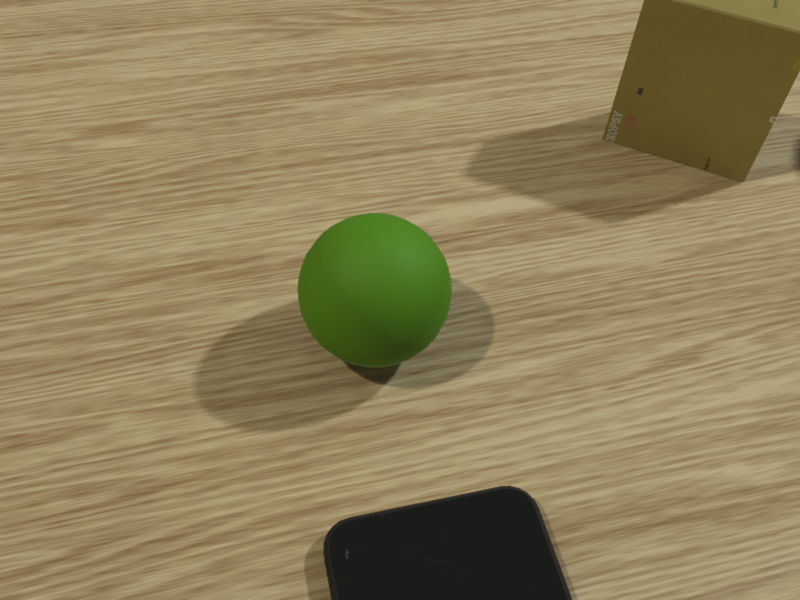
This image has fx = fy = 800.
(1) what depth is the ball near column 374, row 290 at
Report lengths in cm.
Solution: 26.6
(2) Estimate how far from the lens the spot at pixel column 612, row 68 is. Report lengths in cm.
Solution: 43.7
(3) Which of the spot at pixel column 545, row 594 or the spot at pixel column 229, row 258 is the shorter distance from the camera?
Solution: spot at pixel column 545, row 594
